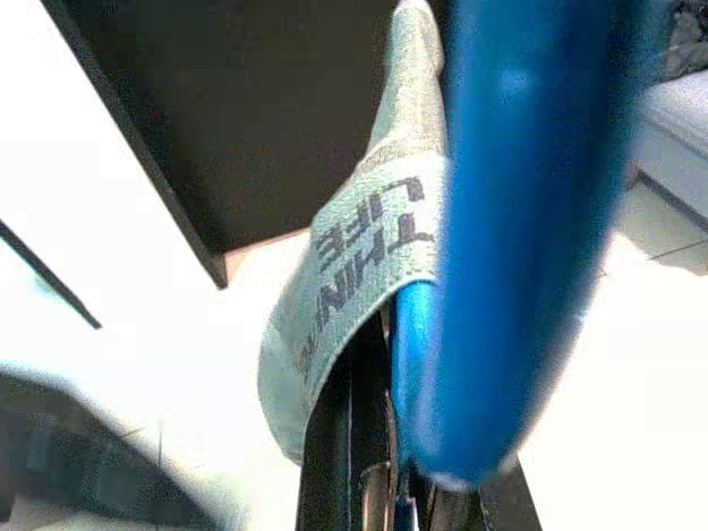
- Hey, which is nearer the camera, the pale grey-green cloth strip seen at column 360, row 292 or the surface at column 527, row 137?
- the surface at column 527, row 137
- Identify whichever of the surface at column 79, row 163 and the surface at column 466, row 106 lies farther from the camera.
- the surface at column 79, row 163
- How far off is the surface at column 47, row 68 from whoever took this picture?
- approximately 822 mm
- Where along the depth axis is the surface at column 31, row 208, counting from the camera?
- approximately 946 mm
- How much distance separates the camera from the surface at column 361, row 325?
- approximately 78 mm
